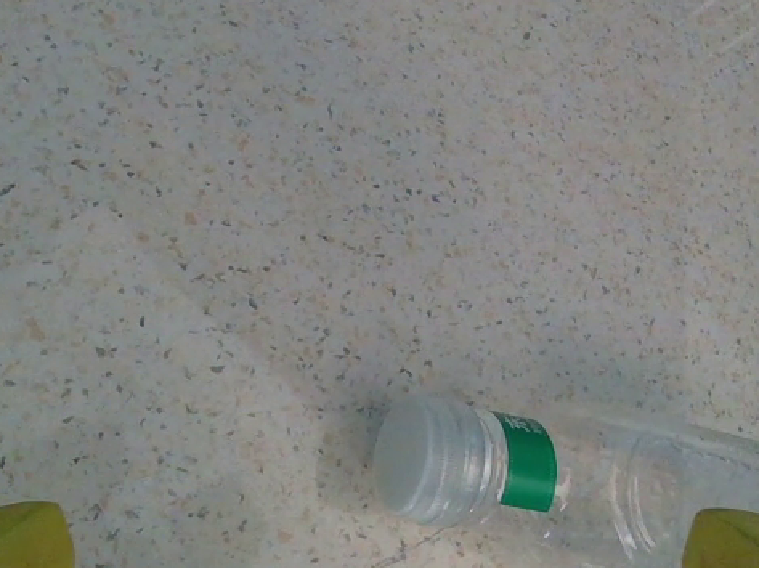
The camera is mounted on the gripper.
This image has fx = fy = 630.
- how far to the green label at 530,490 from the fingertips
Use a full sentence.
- The Euclidean distance from the gripper fingertips to the green label at 530,490 is 11.3 cm.
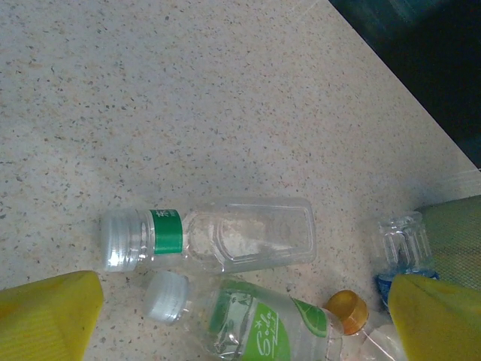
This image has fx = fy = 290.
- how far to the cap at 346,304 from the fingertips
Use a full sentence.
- The Euclidean distance from the gripper fingertips to the cap at 346,304 is 24.1 cm.
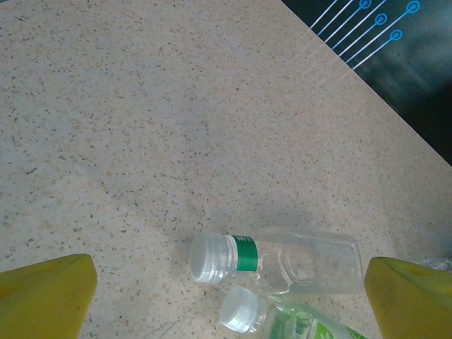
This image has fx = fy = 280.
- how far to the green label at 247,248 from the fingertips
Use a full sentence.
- The Euclidean distance from the gripper fingertips to the green label at 247,248 is 13.9 cm.
